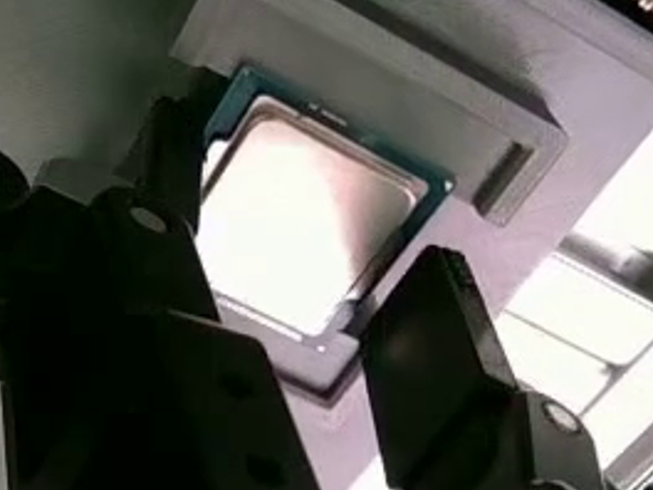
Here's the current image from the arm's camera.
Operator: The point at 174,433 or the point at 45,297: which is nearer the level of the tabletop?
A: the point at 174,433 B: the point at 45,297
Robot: B
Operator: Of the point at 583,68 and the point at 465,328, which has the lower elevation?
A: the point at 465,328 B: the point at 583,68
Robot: B
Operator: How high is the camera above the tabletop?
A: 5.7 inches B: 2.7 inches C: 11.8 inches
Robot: A
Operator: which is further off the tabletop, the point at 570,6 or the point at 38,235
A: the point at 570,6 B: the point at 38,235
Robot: B
